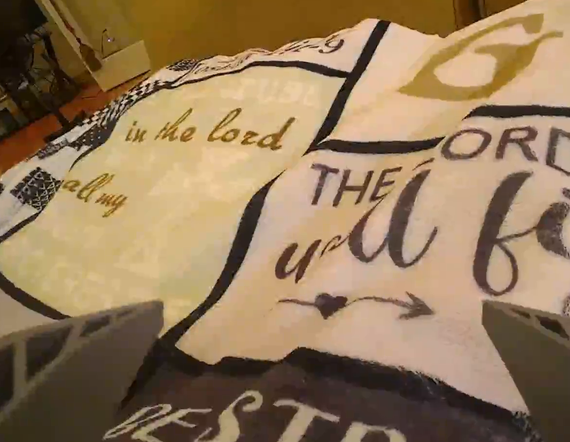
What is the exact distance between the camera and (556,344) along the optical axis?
0.260 feet

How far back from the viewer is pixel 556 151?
0.721ft

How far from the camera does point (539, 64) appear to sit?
274 millimetres

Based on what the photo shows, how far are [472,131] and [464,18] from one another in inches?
12.88

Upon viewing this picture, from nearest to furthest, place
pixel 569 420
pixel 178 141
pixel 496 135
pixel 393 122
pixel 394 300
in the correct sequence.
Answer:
pixel 569 420 → pixel 394 300 → pixel 496 135 → pixel 393 122 → pixel 178 141

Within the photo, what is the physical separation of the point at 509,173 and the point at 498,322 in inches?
5.59

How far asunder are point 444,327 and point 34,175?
1.650 feet

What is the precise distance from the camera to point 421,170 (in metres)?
0.25

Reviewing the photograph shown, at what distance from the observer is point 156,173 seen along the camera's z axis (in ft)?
1.41

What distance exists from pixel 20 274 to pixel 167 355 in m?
0.20

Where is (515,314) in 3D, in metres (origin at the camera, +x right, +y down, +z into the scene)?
(0.047, 0.020, 0.094)

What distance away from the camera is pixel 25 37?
3.81m

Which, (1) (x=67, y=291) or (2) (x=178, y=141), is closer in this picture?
(1) (x=67, y=291)

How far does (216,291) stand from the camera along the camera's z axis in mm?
307

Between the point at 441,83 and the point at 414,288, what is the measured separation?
7.25 inches

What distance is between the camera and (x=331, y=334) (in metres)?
0.20

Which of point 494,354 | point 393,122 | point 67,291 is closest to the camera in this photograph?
point 494,354

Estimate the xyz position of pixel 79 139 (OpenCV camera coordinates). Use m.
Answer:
(-0.242, -0.093, 0.549)

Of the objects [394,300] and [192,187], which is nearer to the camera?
[394,300]

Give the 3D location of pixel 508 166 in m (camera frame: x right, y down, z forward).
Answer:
(0.109, -0.026, 0.220)

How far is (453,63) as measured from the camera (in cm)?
33.4

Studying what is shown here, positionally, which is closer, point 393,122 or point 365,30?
point 393,122

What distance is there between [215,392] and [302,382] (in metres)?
0.05
